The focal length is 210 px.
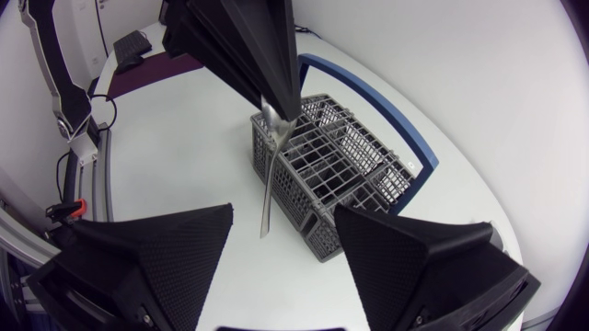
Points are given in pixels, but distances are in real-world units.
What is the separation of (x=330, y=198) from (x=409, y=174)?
0.131m

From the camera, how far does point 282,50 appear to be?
10.1cm

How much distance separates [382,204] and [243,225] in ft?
0.676

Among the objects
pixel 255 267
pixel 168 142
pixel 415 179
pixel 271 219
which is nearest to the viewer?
pixel 415 179

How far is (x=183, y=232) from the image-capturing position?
0.063 m

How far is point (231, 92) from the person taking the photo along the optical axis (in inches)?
20.47

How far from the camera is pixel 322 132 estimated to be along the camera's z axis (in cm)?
28.6

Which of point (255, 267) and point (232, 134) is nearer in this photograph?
point (255, 267)

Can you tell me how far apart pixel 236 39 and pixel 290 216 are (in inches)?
11.01

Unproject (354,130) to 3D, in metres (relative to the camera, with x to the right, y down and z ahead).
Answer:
(0.101, -0.037, 0.296)

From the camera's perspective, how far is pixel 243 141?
1.373 ft

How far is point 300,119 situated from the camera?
29.4 cm

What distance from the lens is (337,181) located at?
0.811ft

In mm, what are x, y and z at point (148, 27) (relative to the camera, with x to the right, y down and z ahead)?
(-890, -829, 948)

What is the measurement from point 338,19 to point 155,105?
78.4 cm

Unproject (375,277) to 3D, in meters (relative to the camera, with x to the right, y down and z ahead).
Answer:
(0.036, 0.050, 0.070)

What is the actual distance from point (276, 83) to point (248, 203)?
271 millimetres

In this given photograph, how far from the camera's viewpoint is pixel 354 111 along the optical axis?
531 millimetres

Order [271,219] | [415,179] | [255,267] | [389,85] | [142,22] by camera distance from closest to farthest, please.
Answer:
[415,179] < [255,267] < [271,219] < [389,85] < [142,22]

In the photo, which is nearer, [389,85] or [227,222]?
[227,222]

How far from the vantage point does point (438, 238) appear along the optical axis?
0.046m

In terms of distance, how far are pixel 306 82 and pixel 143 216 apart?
1.768 feet
